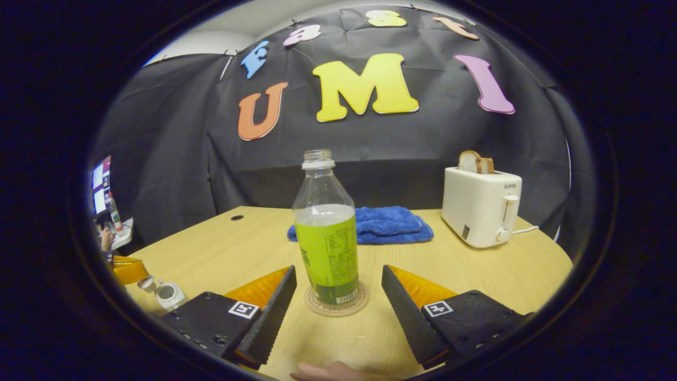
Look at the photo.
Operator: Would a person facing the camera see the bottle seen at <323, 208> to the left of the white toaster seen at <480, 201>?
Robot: No
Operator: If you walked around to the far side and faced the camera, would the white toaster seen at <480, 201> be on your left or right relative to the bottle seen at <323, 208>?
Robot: Left
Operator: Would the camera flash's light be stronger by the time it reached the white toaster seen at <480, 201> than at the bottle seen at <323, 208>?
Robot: No
